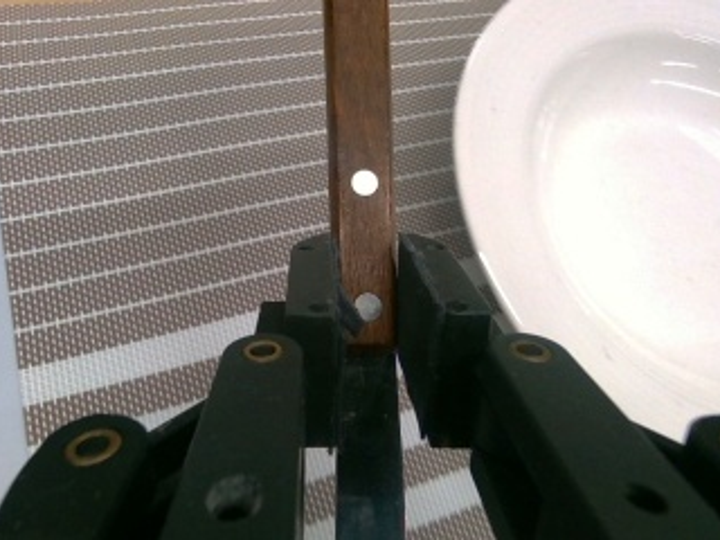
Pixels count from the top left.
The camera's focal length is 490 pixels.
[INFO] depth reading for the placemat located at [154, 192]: 16.9 centimetres.
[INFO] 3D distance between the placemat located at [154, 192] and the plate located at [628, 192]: 18.6 centimetres.
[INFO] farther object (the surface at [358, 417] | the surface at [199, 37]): The surface at [199, 37].
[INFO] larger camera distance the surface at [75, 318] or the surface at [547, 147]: The surface at [547, 147].
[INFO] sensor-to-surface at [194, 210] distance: 17.0 centimetres.
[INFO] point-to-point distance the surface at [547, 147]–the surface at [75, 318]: 18.3 centimetres.
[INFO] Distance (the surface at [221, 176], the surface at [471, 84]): 9.4 centimetres.
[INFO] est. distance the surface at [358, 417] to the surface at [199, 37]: 17.6 centimetres.
